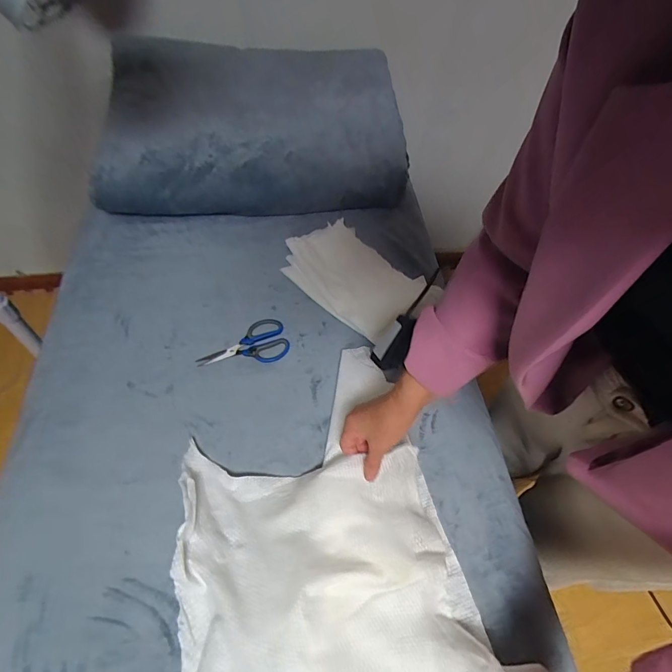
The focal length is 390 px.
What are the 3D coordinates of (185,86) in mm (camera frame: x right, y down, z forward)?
(-279, -464, 726)

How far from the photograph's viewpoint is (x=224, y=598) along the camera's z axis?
440 millimetres

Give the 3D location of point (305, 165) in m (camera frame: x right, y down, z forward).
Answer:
(-0.058, -0.321, 0.735)

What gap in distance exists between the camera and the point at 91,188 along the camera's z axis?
654 millimetres

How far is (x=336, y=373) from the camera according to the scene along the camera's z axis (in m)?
0.626

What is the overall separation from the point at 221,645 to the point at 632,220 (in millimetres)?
528

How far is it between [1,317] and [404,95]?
1.101 metres

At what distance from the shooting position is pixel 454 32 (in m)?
0.976

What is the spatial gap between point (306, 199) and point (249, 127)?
15.8 cm

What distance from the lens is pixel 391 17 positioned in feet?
2.693

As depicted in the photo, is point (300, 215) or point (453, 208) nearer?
point (300, 215)

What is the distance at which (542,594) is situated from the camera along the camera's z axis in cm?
49.0

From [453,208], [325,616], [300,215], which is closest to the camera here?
[325,616]

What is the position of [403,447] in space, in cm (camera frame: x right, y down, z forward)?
(8.6, 14.1, 49.8)

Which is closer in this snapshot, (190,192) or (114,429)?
(114,429)

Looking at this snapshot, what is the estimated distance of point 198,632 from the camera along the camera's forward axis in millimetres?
442

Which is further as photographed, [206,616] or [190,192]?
[190,192]

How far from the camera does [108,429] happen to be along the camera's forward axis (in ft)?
1.783

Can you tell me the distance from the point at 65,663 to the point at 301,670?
9.99 inches

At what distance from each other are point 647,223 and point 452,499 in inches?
17.39

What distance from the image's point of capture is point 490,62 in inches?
43.62

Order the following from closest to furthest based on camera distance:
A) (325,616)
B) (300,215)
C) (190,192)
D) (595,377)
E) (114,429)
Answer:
(595,377), (325,616), (114,429), (190,192), (300,215)

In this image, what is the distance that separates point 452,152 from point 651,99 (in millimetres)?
1223
